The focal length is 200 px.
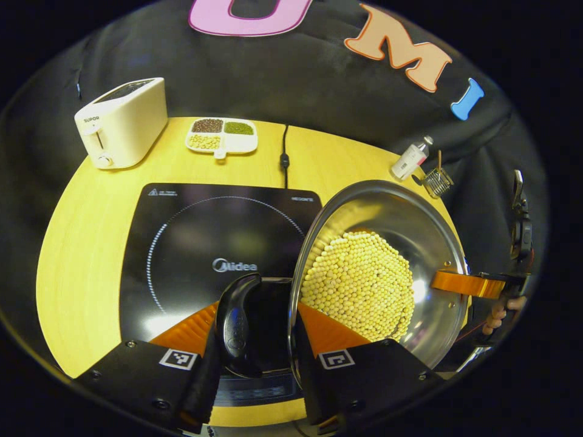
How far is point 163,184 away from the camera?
0.22 m

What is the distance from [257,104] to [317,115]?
0.17 meters

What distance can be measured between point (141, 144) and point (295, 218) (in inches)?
12.29

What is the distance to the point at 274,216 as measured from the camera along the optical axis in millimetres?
250

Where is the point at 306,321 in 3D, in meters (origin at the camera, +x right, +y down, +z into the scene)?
(0.012, 0.071, 0.104)

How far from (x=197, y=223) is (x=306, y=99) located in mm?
449

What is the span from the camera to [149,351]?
46 millimetres

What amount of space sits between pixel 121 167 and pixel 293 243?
0.34 m

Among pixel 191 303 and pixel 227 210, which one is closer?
pixel 191 303

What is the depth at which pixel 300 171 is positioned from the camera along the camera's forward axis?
392 millimetres

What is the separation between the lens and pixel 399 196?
0.625 ft

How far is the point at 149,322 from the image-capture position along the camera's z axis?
0.13m

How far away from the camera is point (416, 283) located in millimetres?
214

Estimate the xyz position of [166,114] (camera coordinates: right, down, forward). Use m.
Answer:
(-0.282, -0.288, 0.325)

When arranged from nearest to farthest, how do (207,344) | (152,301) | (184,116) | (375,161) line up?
(207,344)
(152,301)
(184,116)
(375,161)

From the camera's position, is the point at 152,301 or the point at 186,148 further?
the point at 186,148

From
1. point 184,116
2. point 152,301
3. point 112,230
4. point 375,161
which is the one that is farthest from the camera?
point 375,161

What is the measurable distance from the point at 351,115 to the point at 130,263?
618 mm

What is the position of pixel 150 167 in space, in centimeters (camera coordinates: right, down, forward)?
(-25.2, -11.0, 27.3)

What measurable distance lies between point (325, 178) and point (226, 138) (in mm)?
230

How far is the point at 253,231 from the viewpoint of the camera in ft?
0.75

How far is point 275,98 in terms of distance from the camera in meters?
0.41
